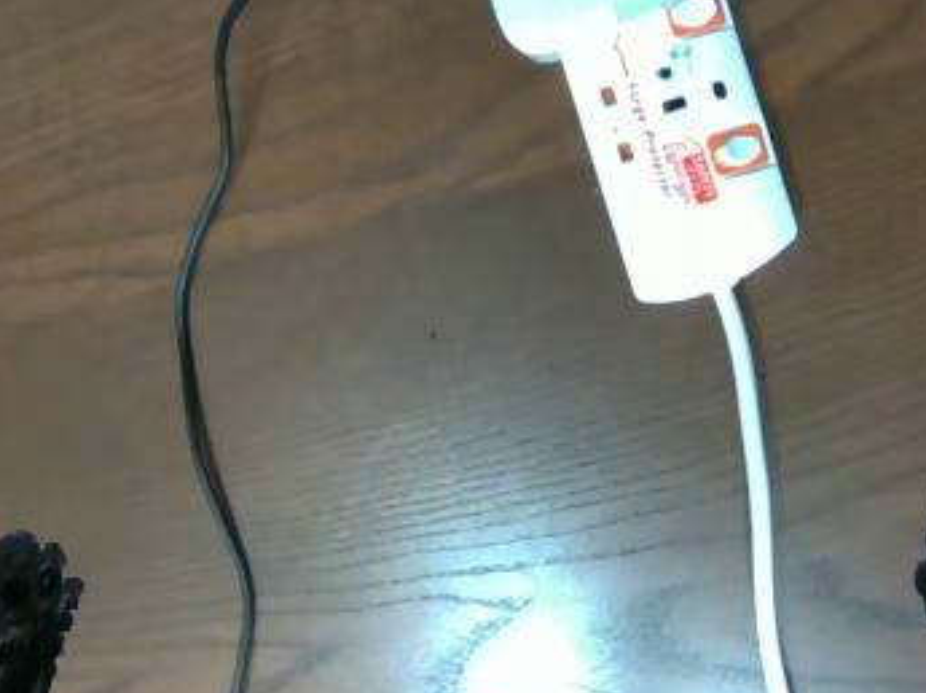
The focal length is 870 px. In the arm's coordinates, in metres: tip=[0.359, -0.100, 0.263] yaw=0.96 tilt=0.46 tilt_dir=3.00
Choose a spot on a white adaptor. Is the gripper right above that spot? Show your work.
White adaptor: at (613, 4)
Going straight down, the gripper lands at: (606, 334)
Gap right in the picture ≈ 0.004 m
Gap up in the picture ≈ 0.119 m
Picture right, in the arm's axes = (cos(yaw), sin(yaw)) = (cos(0.96), sin(0.96)) = (0.574, 0.819)
Picture up, in the arm's axes = (-sin(yaw), cos(yaw)) = (-0.819, 0.574)
Move = gap right × picture right + gap up × picture up = 0.004 × (0.574, 0.819) + 0.119 × (-0.819, 0.574) = (-0.095, 0.072) m
Target = tip + move = (0.359, -0.100) + (-0.095, 0.072) = (0.264, -0.028) m
Length of the move = √((-0.095)² + 0.072²) = 0.119 m
Lined up (within 0.02 m)? 0.119 ≥ 0.02, so no
